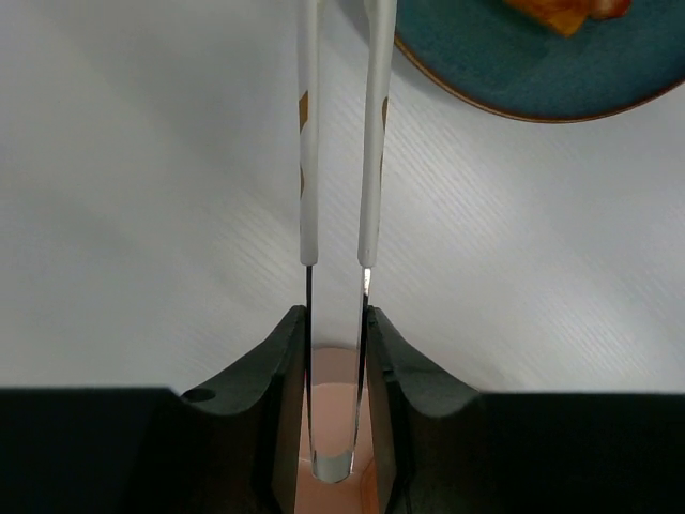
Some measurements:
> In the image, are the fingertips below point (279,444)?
No.
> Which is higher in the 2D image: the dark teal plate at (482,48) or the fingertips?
In the 2D image, the dark teal plate at (482,48) appears higher than the fingertips.
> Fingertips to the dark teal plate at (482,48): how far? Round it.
14 cm, roughly.
